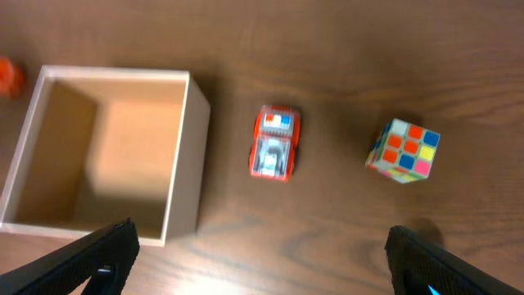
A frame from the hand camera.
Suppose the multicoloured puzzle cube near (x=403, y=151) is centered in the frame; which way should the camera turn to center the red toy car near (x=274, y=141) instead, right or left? left
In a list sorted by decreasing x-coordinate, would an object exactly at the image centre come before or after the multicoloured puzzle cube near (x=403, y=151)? after
